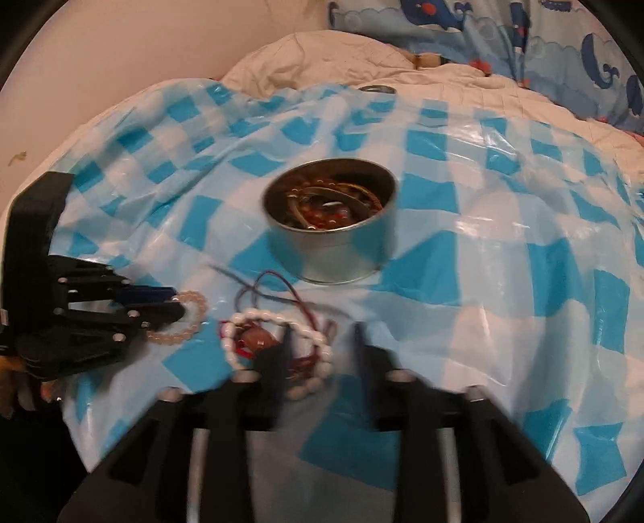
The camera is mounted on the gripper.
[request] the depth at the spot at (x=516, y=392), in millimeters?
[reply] 91
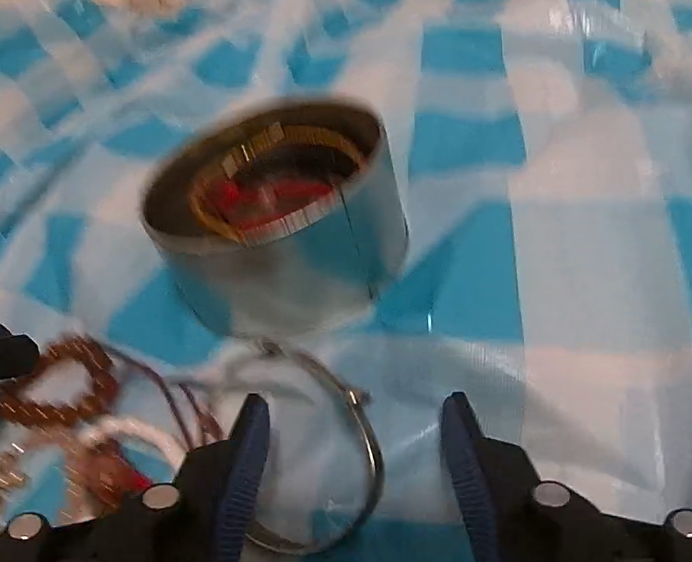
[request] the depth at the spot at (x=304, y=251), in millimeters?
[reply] 145
